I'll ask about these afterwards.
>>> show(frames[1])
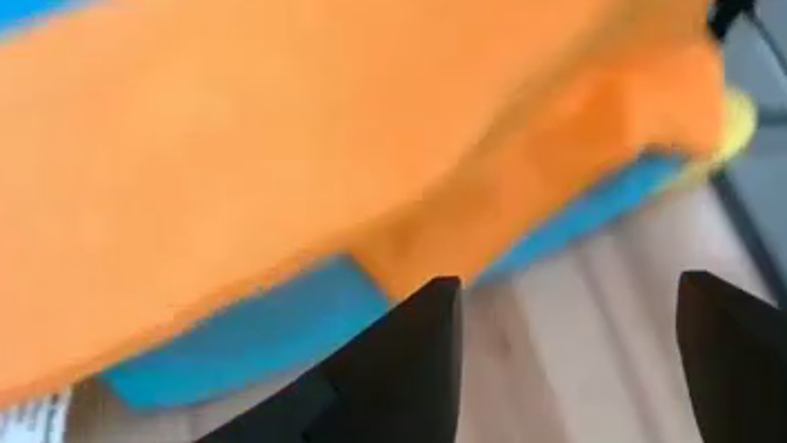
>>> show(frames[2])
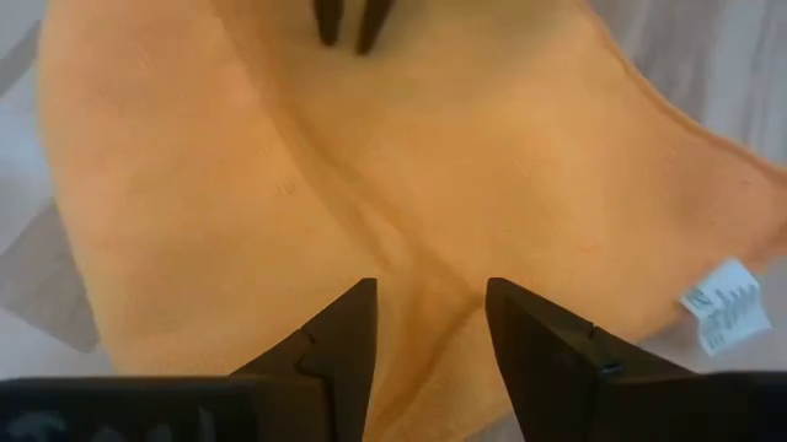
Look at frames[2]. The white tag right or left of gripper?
Right.

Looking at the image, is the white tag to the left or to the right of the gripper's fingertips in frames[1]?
Left.

